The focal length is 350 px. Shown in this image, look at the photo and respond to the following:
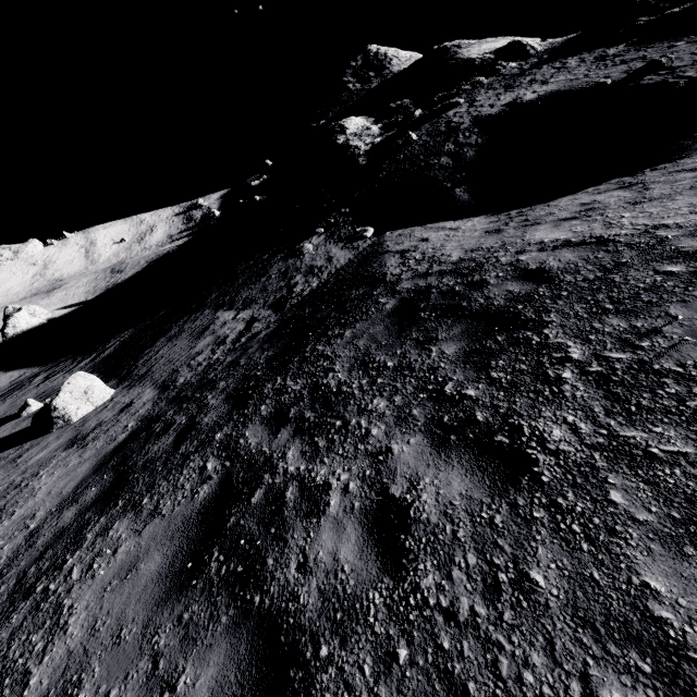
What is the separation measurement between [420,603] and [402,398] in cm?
205

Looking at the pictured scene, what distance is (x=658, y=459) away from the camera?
90.5 inches

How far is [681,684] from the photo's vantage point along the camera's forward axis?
4.96ft

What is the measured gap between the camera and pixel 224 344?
9859 millimetres

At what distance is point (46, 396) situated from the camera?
559 inches

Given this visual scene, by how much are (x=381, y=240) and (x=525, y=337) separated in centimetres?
959

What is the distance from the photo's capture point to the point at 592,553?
2021mm

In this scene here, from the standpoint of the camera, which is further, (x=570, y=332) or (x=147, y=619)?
(x=570, y=332)

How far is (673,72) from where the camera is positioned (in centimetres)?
1217

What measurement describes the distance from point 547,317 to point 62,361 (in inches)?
1123

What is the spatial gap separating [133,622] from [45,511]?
392 cm

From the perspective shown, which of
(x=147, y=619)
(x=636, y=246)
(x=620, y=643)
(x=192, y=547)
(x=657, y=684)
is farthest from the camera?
(x=636, y=246)

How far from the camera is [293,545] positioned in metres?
2.93

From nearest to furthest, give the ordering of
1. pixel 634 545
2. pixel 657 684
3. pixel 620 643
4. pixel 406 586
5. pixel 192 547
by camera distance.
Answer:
pixel 657 684 → pixel 620 643 → pixel 634 545 → pixel 406 586 → pixel 192 547

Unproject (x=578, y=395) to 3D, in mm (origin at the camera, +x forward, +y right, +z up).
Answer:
(2982, 1971, -405)

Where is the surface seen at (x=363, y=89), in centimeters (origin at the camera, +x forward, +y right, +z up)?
(3875, 163, 2876)

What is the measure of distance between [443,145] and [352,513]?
1913 cm

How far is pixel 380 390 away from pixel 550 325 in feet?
6.80

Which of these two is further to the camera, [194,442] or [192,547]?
[194,442]

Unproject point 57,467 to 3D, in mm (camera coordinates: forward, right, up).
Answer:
(6789, -5675, -2323)

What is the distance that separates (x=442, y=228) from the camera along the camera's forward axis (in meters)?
11.2

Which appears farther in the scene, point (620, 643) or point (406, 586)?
point (406, 586)

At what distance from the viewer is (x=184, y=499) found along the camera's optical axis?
4.03 metres
